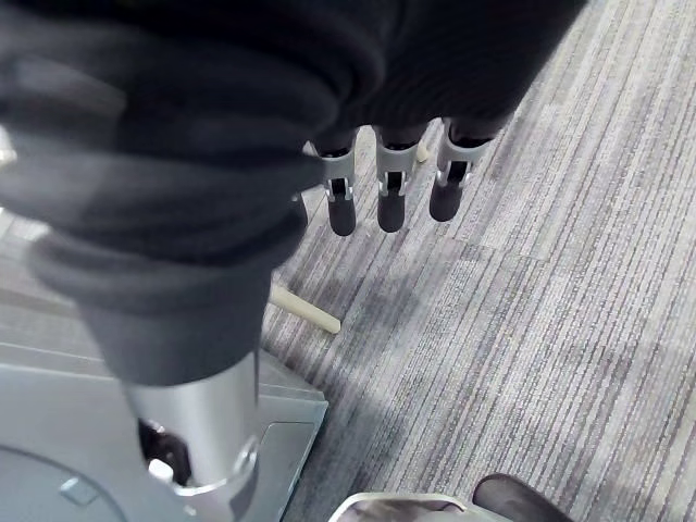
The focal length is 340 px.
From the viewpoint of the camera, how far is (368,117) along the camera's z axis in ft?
0.29

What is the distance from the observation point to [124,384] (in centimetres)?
6.8

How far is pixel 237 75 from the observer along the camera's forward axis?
0.151 ft

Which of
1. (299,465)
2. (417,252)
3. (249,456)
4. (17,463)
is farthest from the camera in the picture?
(417,252)

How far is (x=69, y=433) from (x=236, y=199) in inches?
10.93

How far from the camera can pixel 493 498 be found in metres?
0.36

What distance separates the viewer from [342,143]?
130 millimetres

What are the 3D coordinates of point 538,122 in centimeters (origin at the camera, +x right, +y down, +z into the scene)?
(30.1, -22.6, 50.1)

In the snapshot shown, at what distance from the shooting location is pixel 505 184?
493 mm

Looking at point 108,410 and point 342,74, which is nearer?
point 342,74

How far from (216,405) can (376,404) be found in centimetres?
42.7

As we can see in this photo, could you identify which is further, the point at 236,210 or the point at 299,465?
the point at 299,465

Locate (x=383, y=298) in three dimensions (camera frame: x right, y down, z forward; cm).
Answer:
(7.9, 3.2, 52.1)

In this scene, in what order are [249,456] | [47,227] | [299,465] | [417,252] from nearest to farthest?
[47,227], [249,456], [299,465], [417,252]

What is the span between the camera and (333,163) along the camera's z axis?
0.474 ft

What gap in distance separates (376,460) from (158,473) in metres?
0.42

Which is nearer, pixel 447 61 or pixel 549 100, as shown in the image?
pixel 447 61

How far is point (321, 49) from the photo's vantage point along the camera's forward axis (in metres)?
0.05

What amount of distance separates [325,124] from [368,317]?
0.47 metres

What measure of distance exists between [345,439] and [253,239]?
18.42 inches

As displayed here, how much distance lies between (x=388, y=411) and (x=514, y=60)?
1.456 feet

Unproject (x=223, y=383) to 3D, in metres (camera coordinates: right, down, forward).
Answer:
(-0.022, 0.022, 0.070)

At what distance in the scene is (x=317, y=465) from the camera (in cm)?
47.5
